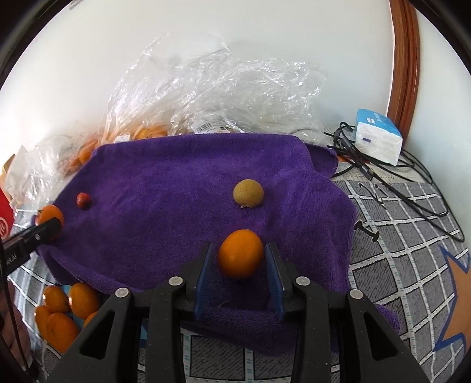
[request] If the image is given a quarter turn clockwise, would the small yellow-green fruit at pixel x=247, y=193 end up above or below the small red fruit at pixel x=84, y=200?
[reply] below
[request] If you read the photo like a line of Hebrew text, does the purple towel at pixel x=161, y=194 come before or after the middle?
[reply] after
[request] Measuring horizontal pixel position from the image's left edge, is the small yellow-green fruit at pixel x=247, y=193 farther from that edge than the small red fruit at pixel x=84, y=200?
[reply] yes
